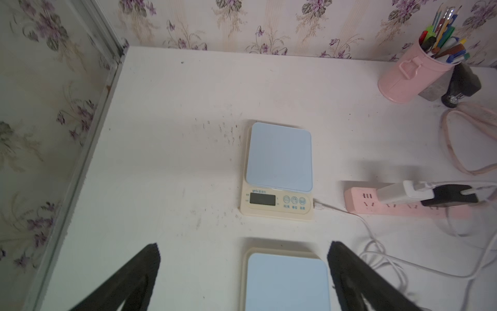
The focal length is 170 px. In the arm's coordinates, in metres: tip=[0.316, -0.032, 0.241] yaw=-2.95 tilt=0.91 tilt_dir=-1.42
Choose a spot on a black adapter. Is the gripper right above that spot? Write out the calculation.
Black adapter: at (447, 198)
Where the gripper would land: (239, 245)
Gap right in the picture ≈ 0.343 m
Gap up in the picture ≈ 0.066 m
Picture right, in the arm's axes = (cos(yaw), sin(yaw)) = (cos(-2.95), sin(-2.95)) = (-0.982, -0.190)
Picture up, in the arm's axes = (-sin(yaw), cos(yaw)) = (0.190, -0.982)
Move = gap right × picture right + gap up × picture up = 0.343 × (-0.982, -0.190) + 0.066 × (0.190, -0.982) = (-0.324, -0.130) m
New position = tip + move = (0.316, -0.032) + (-0.324, -0.130) = (-0.008, -0.162) m
Length of the move = √((-0.324)² + (-0.130)²) = 0.349 m
Lined up (within 0.02 m)? 0.349 ≥ 0.02, so no
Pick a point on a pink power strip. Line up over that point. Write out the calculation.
Pink power strip: at (361, 199)
Where the gripper would land: (239, 245)
Gap right in the picture ≈ 0.226 m
Gap up in the picture ≈ 0.072 m
Picture right, in the arm's axes = (cos(yaw), sin(yaw)) = (cos(-2.95), sin(-2.95)) = (-0.982, -0.190)
Picture up, in the arm's axes = (-sin(yaw), cos(yaw)) = (0.190, -0.982)
Move = gap right × picture right + gap up × picture up = 0.226 × (-0.982, -0.190) + 0.072 × (0.190, -0.982) = (-0.208, -0.114) m
New position = tip + move = (0.316, -0.032) + (-0.208, -0.114) = (0.108, -0.146) m
Length of the move = √((-0.208)² + (-0.114)²) = 0.237 m
Lined up before moving (within 0.02 m)? 0.237 ≥ 0.02, so no
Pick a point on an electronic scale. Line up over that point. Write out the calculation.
Electronic scale: at (277, 186)
Where the gripper would land: (239, 245)
Gap right in the picture ≈ 0.068 m
Gap up in the picture ≈ 0.091 m
Picture right, in the arm's axes = (cos(yaw), sin(yaw)) = (cos(-2.95), sin(-2.95)) = (-0.982, -0.190)
Picture up, in the arm's axes = (-sin(yaw), cos(yaw)) = (0.190, -0.982)
Move = gap right × picture right + gap up × picture up = 0.068 × (-0.982, -0.190) + 0.091 × (0.190, -0.982) = (-0.049, -0.102) m
New position = tip + move = (0.316, -0.032) + (-0.049, -0.102) = (0.267, -0.134) m
Length of the move = √((-0.049)² + (-0.102)²) = 0.113 m
Lined up before moving (within 0.02 m)? 0.113 ≥ 0.02, so no
